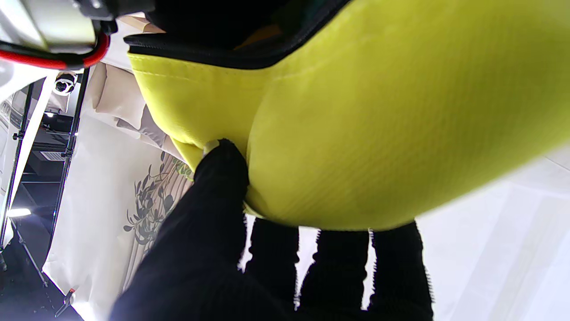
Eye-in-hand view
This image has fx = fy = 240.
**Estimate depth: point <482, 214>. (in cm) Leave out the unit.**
43.4

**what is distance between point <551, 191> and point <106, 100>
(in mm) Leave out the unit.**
1247

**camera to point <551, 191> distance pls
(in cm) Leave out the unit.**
40.3

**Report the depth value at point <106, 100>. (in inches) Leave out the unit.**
36.0

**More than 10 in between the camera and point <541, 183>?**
Yep.

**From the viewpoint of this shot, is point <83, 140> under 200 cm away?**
Yep.

